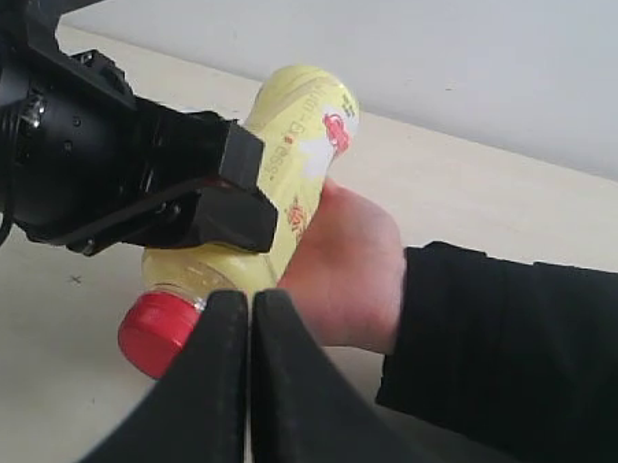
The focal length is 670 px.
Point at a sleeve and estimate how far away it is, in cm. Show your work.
Location: (554, 363)
Opposite edges: (529, 461), (569, 268)
Apparent span = sqrt((569 - 529)**2 + (461 - 268)**2) = 197 px
Physical span ~ 9.1 cm
Depth = focal length * physical span / apparent span = 670 * 9.1 / 197 = 30.9 cm
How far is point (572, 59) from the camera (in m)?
0.633
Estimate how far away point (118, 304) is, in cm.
45.1
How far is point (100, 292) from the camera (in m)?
0.460
